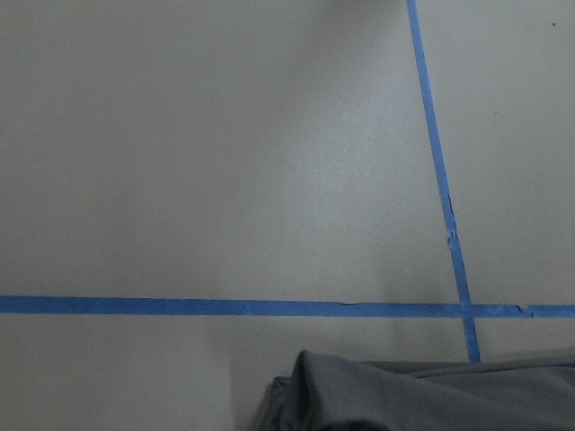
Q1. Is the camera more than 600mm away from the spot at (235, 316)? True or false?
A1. False

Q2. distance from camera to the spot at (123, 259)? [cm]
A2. 26.6cm

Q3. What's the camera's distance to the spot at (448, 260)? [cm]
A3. 32.5cm

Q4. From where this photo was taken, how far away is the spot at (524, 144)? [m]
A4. 0.392m

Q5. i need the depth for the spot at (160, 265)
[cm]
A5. 27.0cm

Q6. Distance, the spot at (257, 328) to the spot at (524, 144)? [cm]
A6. 30.5cm

